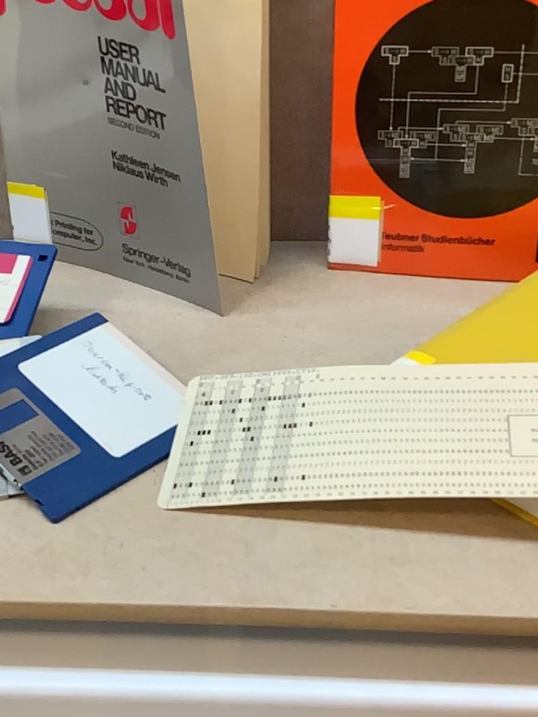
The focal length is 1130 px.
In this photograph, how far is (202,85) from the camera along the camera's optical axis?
0.54m

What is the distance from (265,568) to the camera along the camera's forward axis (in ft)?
1.40

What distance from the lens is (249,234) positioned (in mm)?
617

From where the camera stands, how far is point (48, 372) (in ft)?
1.65

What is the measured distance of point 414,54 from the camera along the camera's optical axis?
0.58 m

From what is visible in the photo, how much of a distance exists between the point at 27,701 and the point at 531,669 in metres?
0.20

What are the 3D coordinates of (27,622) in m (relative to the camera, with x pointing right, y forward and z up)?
(-0.09, 0.43, -0.10)

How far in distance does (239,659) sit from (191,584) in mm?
38

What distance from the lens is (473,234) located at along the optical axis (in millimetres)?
616

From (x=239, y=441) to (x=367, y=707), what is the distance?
12 centimetres

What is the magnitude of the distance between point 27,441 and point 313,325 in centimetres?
17

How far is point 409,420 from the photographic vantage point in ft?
1.53

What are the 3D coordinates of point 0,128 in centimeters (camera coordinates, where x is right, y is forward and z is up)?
(-15, 61, 13)

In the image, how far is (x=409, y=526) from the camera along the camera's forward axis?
0.45 m

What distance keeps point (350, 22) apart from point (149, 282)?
0.17 m

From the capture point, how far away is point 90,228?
612mm

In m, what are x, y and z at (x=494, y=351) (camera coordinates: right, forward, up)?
(0.10, 0.50, 0.00)
